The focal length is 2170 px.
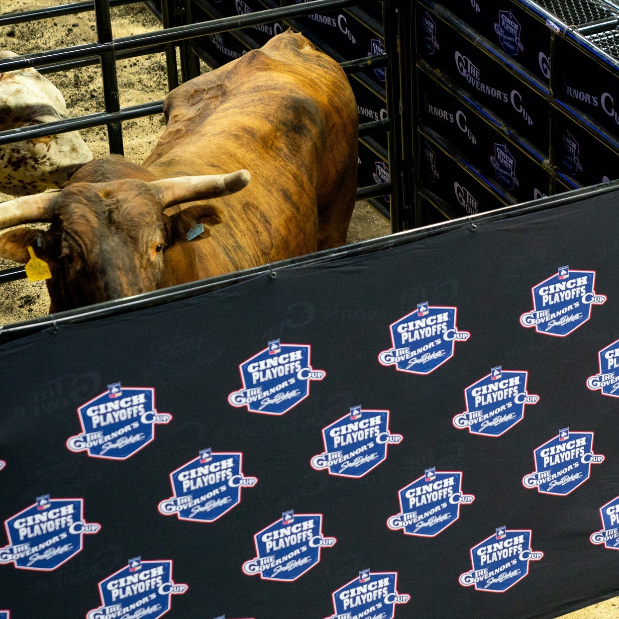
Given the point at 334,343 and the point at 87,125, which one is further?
the point at 87,125

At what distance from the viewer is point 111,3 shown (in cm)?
1230

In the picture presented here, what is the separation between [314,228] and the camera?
11.3 m

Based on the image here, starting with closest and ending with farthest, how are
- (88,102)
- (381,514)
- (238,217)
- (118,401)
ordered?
(118,401) < (381,514) < (238,217) < (88,102)

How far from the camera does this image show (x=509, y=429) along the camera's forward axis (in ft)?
24.1

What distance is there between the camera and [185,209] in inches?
342

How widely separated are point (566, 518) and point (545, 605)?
1.44 ft

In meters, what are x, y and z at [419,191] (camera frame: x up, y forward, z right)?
(0.74, 13.65, 0.69)

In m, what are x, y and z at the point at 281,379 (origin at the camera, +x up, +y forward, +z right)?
(-0.21, 6.44, -0.08)

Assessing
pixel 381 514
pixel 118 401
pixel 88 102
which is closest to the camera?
pixel 118 401

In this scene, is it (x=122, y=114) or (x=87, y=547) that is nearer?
(x=87, y=547)

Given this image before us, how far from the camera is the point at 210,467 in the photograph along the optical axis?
648cm

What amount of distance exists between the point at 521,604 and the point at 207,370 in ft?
7.78

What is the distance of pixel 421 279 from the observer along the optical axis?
655 cm

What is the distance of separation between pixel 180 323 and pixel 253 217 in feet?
13.9

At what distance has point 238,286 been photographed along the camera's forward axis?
19.9 feet

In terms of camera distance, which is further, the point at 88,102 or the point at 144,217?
the point at 88,102

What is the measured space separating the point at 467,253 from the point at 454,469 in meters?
0.97

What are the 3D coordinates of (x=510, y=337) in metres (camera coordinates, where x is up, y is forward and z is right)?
(-0.09, 7.00, 0.65)

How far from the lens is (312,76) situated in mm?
11716

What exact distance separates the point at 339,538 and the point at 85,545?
109 cm

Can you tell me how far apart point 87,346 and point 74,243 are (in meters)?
2.40

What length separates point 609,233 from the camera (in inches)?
275
